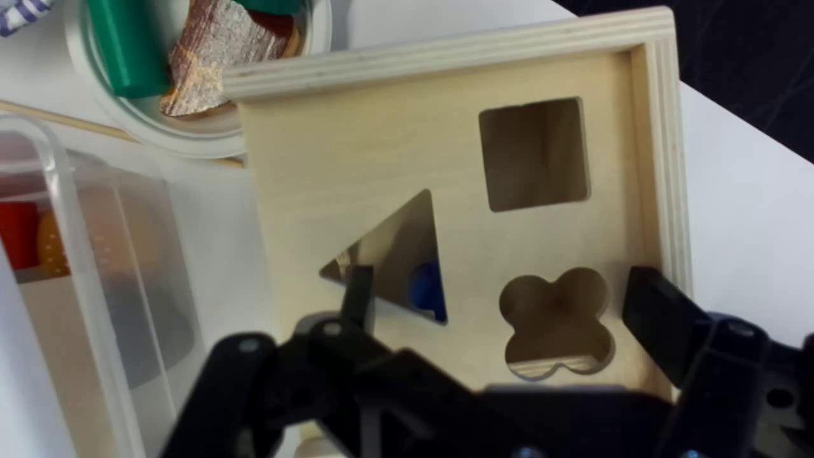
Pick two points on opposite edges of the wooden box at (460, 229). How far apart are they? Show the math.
Actual span ≈ 13.2 cm
Edges: (268, 257), (685, 198)
Span in pixels = √((685 - 268)² + (257 - 198)²) = 421 px
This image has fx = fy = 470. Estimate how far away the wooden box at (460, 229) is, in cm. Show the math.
Distance = focal length × actual span / span in pixels = 470 × 13.2 / 421 = 14.7 cm
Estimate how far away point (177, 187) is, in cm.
29.0
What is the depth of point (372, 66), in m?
0.135
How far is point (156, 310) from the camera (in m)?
0.248
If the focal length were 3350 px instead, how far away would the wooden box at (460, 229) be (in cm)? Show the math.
Distance = focal length × actual span / span in pixels = 3350 × 13.2 / 421 = 105.0 cm
